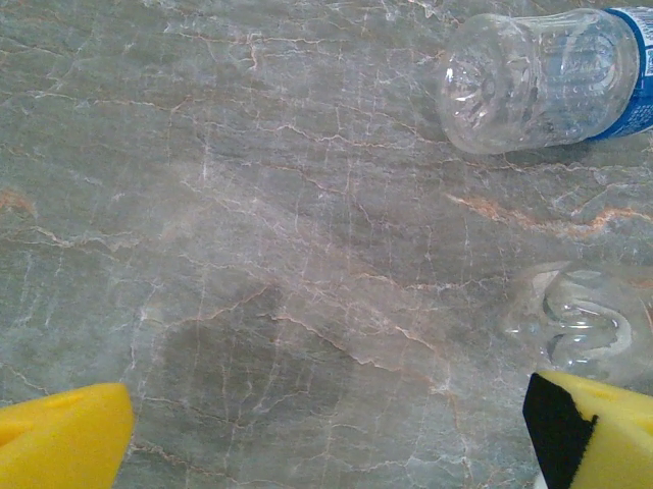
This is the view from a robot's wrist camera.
Q1. Range to the blue-label bottle at pixel (551,76)? I need it in cm. Number only.
A1. 17.5

Q2. Would you say the spot at (511,251) sits under 30 centimetres away from the camera? (yes/no)
A2. yes

Q3. What's the range from the camera to the spot at (160,128)? I need it in cm. Number only.
A3. 20.1

Q4. Distance from the blue-label bottle at pixel (551,76) to the spot at (445,467)? I need it in cm. Number only.
A4. 19.2

Q5. What is the depth value of the spot at (445,467)? I need it in cm. Number only.
A5. 20.1

Q6. If I'm looking through this camera, how far away is the spot at (16,72)? I need it in cm. Number only.
A6. 19.3

Q7. Checking: how far is the spot at (160,128) from the spot at (16,72)? I need it in cm. Number only.
A7. 7.2

